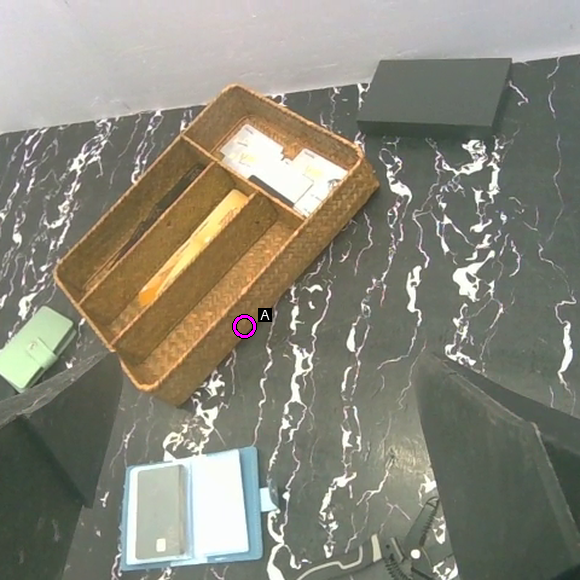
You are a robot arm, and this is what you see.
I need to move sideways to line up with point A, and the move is 2 cm left.
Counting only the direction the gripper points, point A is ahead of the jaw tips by 26 cm.
